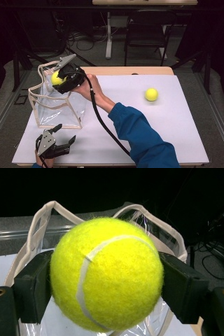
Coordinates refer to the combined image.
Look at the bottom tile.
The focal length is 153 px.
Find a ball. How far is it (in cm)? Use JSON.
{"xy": [107, 273], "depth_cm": 5.2}
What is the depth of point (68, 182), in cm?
112.1
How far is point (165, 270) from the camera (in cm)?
7.7
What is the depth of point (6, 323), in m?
0.047
